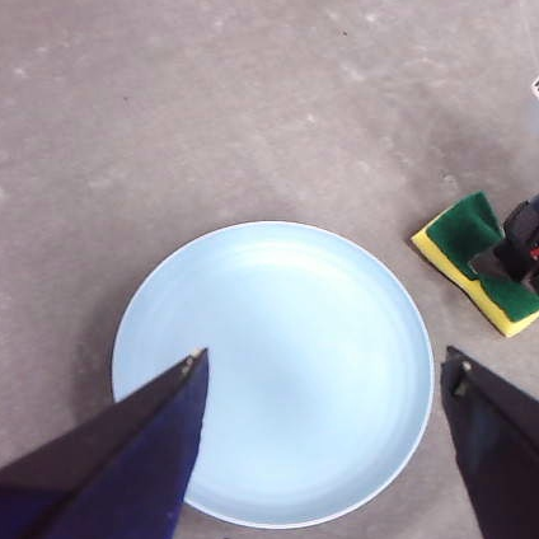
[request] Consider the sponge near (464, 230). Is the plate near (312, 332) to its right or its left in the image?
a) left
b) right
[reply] a) left
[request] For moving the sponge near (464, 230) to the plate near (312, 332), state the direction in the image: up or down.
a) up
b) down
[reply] b) down
